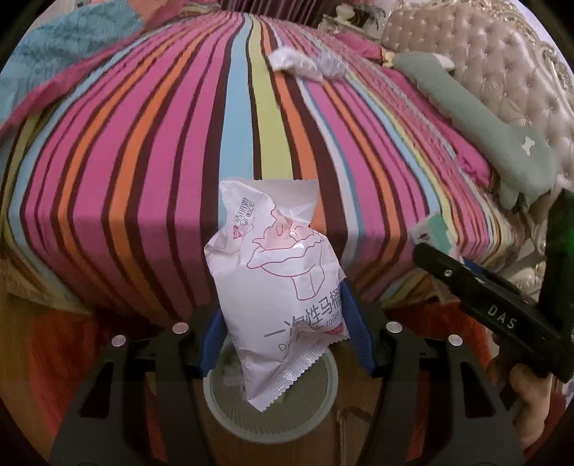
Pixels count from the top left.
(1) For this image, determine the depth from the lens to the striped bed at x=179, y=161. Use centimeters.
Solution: 17.1 cm
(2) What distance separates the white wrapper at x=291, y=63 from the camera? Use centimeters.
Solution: 29.3 cm
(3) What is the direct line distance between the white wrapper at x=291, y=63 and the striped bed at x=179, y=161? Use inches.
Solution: 10.8 in
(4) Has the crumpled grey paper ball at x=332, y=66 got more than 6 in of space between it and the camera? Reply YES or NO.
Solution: YES
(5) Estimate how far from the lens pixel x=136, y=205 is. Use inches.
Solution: 5.8 in
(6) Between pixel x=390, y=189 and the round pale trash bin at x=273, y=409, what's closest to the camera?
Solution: Pixel x=390, y=189
